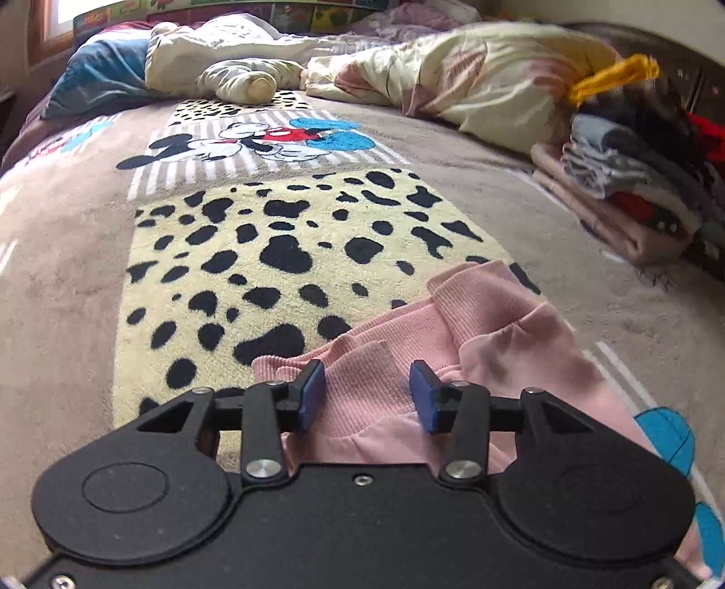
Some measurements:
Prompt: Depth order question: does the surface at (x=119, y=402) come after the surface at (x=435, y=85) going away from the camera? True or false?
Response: false

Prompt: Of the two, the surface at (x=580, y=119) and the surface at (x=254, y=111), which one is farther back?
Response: surface at (x=254, y=111)

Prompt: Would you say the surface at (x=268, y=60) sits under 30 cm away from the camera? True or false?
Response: false

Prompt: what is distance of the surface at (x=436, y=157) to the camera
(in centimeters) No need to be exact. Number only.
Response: 43

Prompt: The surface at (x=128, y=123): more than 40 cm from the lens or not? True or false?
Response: true

